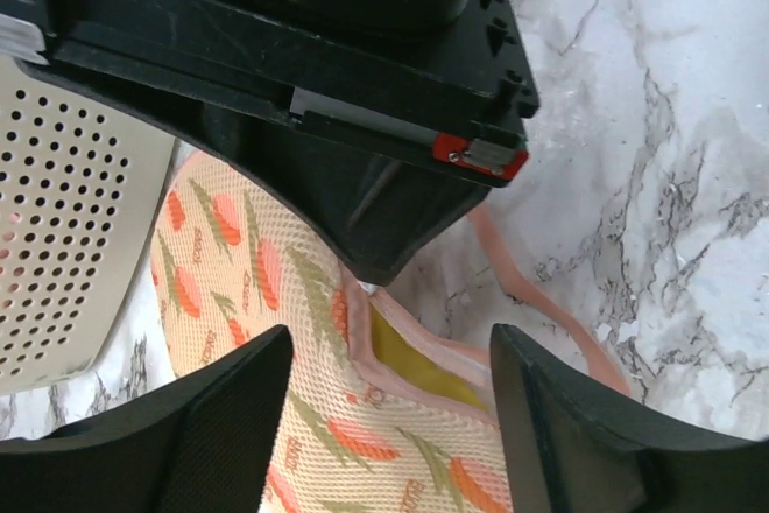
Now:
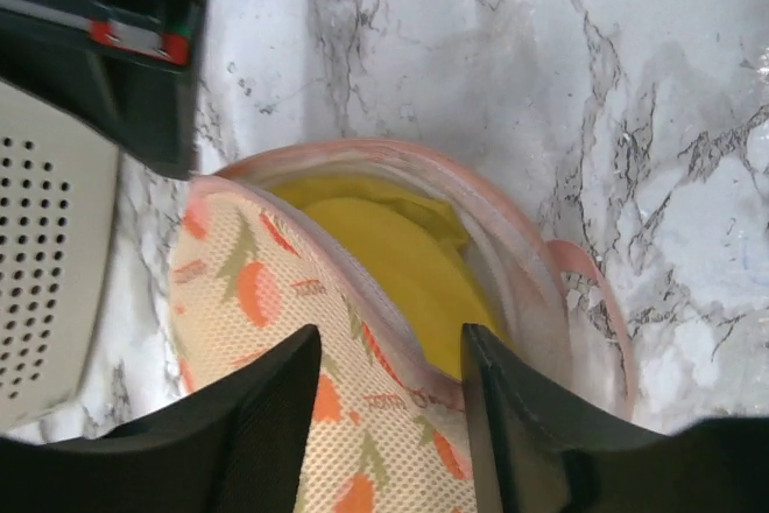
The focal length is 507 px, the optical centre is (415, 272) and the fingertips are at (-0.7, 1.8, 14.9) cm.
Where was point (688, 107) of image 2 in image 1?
[733, 168]
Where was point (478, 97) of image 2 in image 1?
[536, 132]
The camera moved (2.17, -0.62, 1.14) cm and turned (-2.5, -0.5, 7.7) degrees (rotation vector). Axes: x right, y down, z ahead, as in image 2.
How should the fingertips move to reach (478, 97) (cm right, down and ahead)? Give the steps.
Same point in image 1: (536, 132)
Lens distortion: small
Without the rotation = (536, 132) rotated by (2.5, 0.5, -7.7) degrees = (521, 92)
Parallax in x = 521 - 478 = 43 px
Pixels from centre = 521 - 415 = 106 px
Depth = (focal length * move right - pixels from centre * move ahead) / parallax = (507 * 2.17 - 106 * 1.14) / 43 = (1100.19 - 120.84) / 43 = 979.35 / 43 = 22.8 cm
Right of the camera = (x - centre x) * depth / focal length = (478 - 415) * 22.8 / 507 = 2.8 cm
Down from the camera = (y - centre y) * depth / focal length = (97 - 272) * 22.8 / 507 = -7.9 cm
Offset = (right, down, depth) - fingertips = (2.8, -7.9, 22.8) - (-0.7, 1.8, 14.9) = (3.5, -9.7, 7.9) cm
Between the fingers? no
